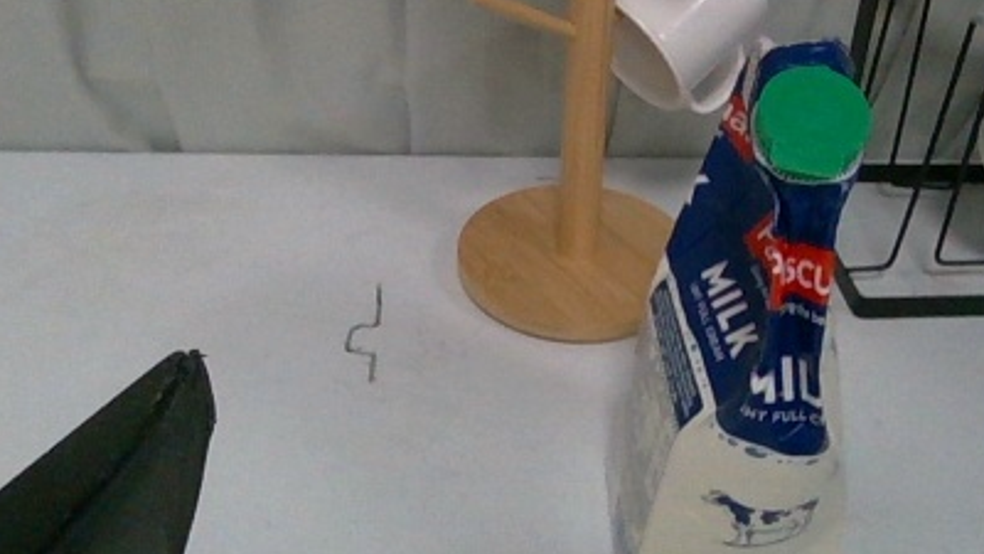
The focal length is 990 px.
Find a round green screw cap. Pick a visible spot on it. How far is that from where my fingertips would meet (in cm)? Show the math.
Where the fingertips would meet: pixel (591, 362), depth: about 10.2 cm
Round green screw cap: pixel (813, 114), depth: about 26.7 cm
Ahead = object depth - fingertip depth = 26.7 - 10.2 = 16.5 cm
Right of the fingertips: about 7.5 cm
Down from the fingertips: about -3.2 cm
Total distance = sqrt(ahead^2 + right^2 + down^2) = sqrt(16.5^2 + 7.5^2 + (-3.2)^2) = 18.4 cm
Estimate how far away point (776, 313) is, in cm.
27.7
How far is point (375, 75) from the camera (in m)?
0.58
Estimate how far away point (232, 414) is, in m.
0.44
